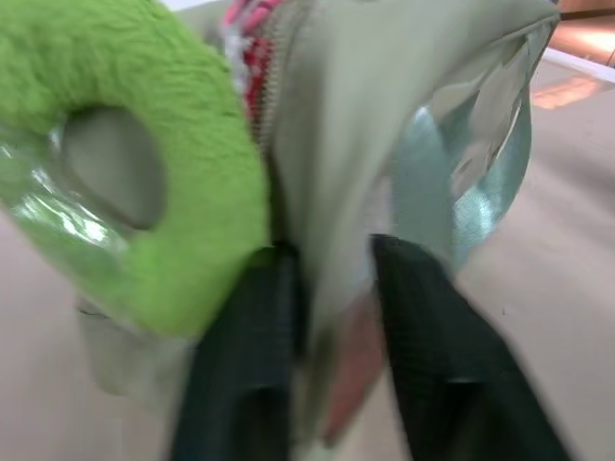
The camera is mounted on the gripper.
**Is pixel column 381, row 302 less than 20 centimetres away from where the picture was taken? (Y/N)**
Y

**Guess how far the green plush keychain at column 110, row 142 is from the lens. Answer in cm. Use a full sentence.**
The z-distance from the camera to the green plush keychain at column 110, row 142 is 8.8 centimetres.

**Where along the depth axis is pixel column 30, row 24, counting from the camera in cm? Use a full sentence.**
Pixel column 30, row 24 appears at a camera distance of 7.2 centimetres.

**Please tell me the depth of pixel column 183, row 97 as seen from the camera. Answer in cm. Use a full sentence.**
In this image, the depth of pixel column 183, row 97 is roughly 7.7 centimetres.

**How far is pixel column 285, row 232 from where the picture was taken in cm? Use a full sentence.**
Looking through the camera, pixel column 285, row 232 is about 8.9 centimetres away.

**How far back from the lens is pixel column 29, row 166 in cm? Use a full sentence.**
The camera sees pixel column 29, row 166 at a depth of 8.5 centimetres.

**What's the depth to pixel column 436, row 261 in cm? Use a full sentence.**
Relative to the camera, pixel column 436, row 261 sits at a depth of 8.0 centimetres.

